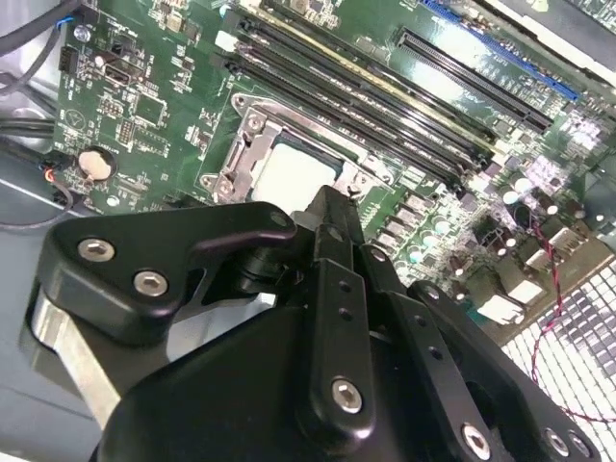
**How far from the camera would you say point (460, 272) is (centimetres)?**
24.7

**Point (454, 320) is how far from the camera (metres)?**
0.108

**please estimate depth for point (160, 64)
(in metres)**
0.205

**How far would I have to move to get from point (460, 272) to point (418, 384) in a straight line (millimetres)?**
188

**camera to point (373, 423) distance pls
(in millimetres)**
61

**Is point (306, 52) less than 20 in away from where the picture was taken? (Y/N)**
Y

